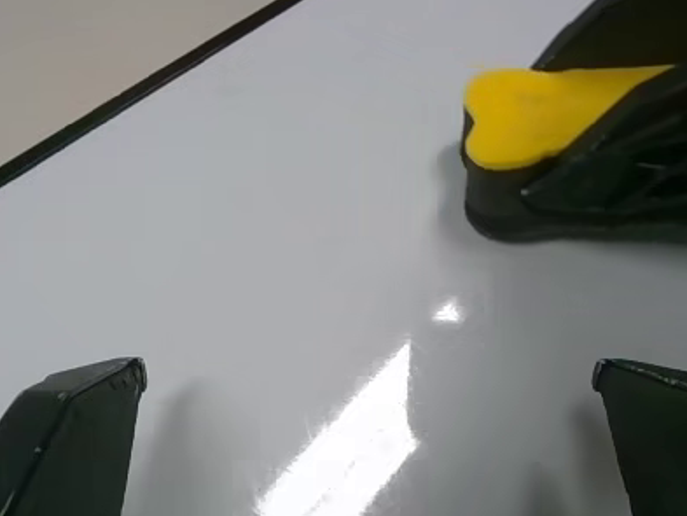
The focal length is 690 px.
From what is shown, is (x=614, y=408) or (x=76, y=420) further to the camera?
(x=614, y=408)

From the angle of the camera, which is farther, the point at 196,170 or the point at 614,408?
the point at 196,170

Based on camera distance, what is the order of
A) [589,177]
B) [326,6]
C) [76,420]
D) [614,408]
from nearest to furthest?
[76,420] → [614,408] → [589,177] → [326,6]

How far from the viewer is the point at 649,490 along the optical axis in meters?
0.088

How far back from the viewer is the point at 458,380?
131 millimetres

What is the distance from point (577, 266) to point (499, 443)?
49 millimetres

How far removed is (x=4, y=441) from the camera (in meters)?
0.067

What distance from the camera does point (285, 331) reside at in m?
0.135

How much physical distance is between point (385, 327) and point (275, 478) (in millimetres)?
38

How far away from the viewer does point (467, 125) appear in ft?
0.491

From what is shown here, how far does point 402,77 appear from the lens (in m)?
0.182

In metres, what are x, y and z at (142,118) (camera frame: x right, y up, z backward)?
(-0.048, 0.033, -0.165)

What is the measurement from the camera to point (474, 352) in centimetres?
13.6

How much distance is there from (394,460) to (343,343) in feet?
0.085

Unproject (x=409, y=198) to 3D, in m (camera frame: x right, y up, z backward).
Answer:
(0.015, 0.013, -0.160)

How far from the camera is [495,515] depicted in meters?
0.113

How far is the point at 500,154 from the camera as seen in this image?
0.457ft

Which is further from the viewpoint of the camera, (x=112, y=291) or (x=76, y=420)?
(x=112, y=291)

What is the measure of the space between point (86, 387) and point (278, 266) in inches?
2.72

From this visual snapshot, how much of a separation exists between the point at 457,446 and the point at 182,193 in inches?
3.15

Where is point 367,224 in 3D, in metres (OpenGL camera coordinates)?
(0.005, 0.007, -0.154)

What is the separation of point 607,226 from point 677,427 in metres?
0.075

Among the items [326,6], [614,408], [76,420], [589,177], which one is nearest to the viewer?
[76,420]
